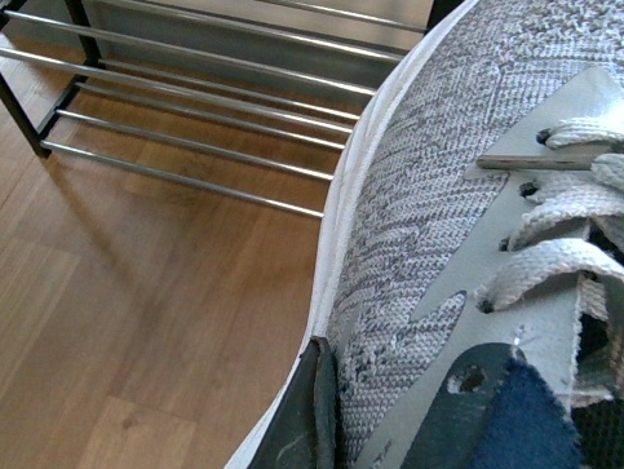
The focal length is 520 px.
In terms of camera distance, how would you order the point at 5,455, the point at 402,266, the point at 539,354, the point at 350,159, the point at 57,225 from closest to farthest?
the point at 539,354 < the point at 402,266 < the point at 350,159 < the point at 5,455 < the point at 57,225

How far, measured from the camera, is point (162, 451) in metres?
0.58

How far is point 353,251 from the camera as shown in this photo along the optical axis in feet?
0.35

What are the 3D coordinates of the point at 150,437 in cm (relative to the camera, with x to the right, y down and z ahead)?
(-18.8, 23.6, 58.6)

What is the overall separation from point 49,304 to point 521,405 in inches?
27.72

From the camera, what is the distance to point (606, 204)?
0.253ft

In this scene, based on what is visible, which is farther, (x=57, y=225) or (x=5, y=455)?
(x=57, y=225)

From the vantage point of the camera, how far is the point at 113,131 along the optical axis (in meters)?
0.80

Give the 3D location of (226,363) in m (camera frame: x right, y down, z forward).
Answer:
(-0.107, 0.161, 0.637)

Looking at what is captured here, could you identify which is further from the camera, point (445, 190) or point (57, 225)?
point (57, 225)

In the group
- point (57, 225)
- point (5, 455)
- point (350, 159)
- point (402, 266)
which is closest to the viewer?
point (402, 266)

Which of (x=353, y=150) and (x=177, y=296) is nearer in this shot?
(x=353, y=150)

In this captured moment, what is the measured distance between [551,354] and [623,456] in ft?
0.08

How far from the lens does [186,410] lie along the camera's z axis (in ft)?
1.98

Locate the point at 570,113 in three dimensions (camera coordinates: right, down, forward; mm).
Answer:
(47, -22, 96)

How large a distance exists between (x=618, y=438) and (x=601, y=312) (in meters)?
0.02

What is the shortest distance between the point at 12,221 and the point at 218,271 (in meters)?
0.31

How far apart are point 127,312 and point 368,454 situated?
0.64 m

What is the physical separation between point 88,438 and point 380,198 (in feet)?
1.95

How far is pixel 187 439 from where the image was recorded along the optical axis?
588 millimetres

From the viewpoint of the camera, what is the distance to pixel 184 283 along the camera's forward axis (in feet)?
2.26

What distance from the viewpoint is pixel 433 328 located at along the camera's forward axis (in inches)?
3.12

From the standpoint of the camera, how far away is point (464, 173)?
0.325 feet
